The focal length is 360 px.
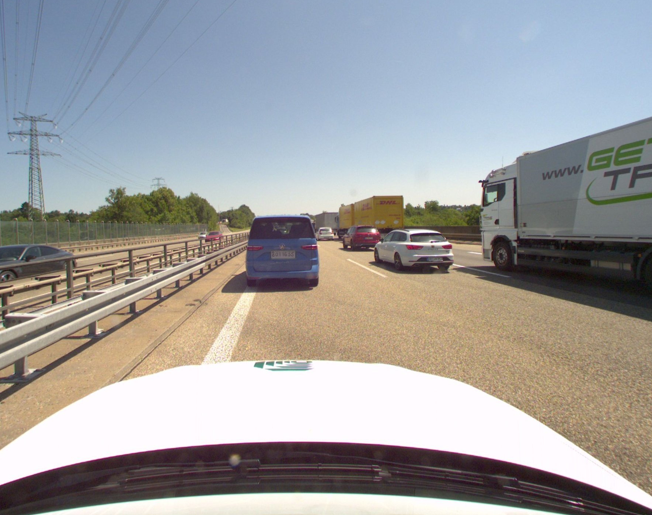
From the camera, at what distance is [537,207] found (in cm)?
1109

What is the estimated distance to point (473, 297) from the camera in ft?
26.3

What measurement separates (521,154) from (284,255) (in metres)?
8.09

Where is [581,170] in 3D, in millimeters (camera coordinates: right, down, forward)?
(6127, -2144, 9508)

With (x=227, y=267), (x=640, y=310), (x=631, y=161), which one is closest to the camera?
(x=640, y=310)

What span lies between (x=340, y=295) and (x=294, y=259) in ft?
4.88

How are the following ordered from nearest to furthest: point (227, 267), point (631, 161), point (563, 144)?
1. point (631, 161)
2. point (563, 144)
3. point (227, 267)

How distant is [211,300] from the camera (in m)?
7.50

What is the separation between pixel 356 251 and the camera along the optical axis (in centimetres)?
2247

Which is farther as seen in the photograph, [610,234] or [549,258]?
[549,258]

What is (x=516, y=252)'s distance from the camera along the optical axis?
12.2m

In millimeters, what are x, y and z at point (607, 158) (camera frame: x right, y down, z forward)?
(6309, -2279, 8947)

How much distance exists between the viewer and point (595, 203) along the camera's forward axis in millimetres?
9262

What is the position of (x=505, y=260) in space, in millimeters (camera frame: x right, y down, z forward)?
(5804, 64, 12841)

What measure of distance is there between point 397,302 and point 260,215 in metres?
4.05

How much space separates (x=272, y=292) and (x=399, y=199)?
23.9m

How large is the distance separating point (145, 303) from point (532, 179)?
11.1 metres

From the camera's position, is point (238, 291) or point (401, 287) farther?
point (401, 287)

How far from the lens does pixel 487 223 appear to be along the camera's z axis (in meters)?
13.7

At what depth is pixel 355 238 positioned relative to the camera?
74.7 ft

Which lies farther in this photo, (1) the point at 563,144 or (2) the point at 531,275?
(2) the point at 531,275

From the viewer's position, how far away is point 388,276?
36.8 ft

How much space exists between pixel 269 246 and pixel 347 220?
33.3m
